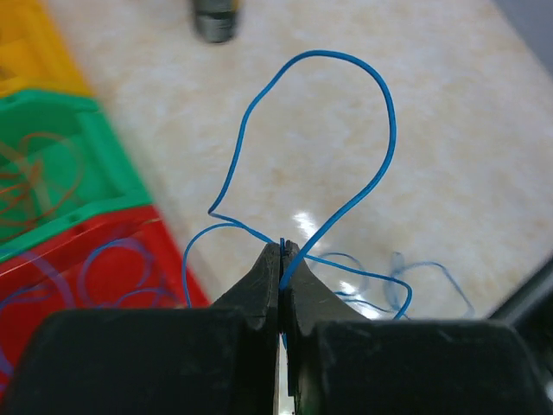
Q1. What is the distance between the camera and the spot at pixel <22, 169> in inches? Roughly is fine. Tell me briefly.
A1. I'd estimate 13 in.

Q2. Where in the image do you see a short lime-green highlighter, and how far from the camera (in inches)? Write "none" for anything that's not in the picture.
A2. none

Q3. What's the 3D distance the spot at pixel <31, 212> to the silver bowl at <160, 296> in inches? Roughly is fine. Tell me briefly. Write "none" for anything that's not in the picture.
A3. none

